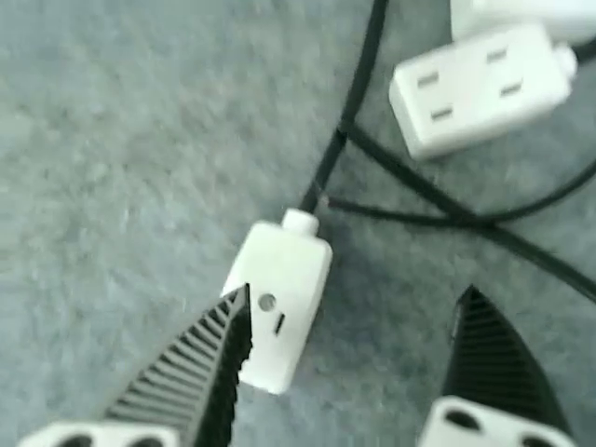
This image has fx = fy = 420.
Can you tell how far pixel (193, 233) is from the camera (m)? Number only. 0.155
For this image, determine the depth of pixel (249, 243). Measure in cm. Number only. 13.5
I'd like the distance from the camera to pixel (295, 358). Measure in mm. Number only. 126
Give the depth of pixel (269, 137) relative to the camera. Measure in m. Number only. 0.157
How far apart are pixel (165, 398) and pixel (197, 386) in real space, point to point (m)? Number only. 0.006
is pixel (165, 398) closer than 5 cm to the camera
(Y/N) N.
